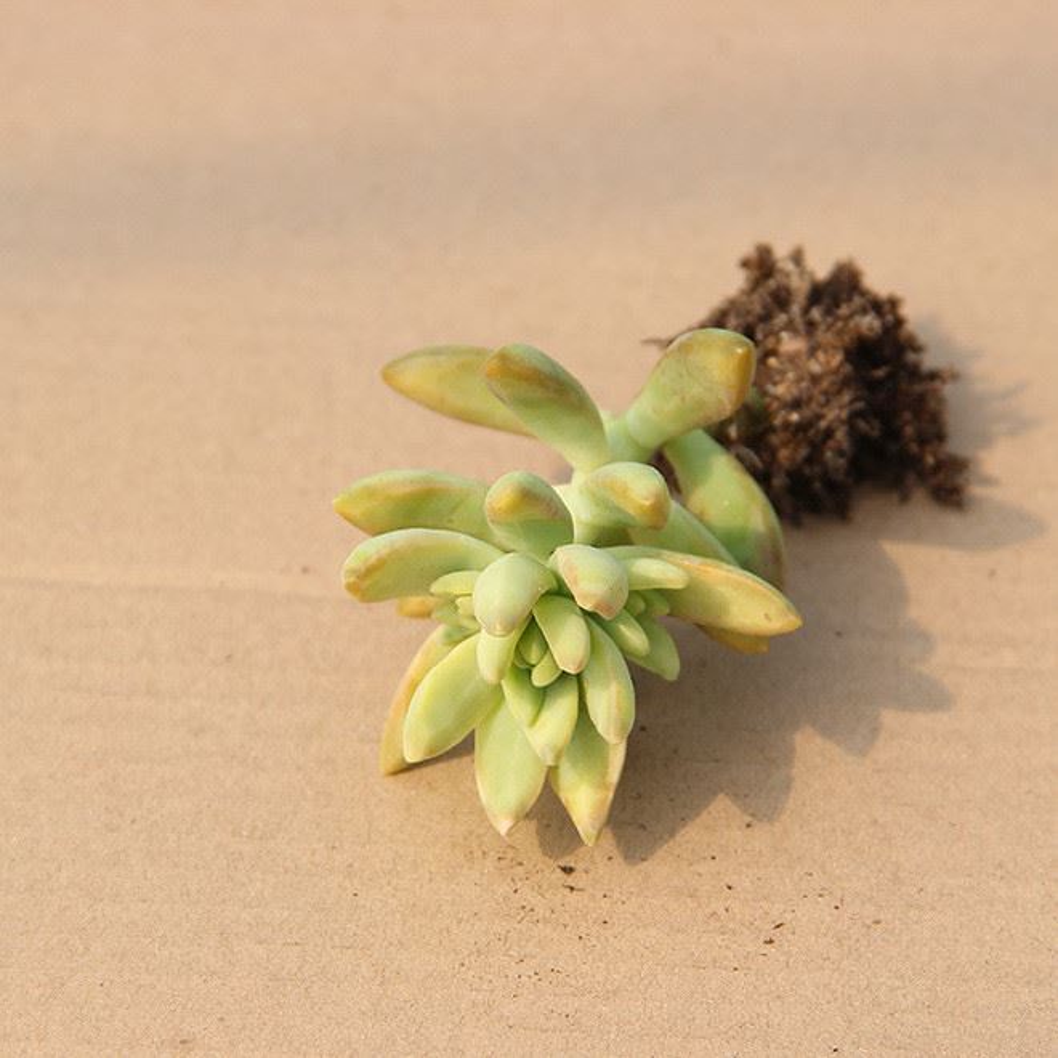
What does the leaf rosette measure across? 2.1 inches
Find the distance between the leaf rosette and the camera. 11.6 inches
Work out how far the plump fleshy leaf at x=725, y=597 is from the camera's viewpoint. 12.0 inches
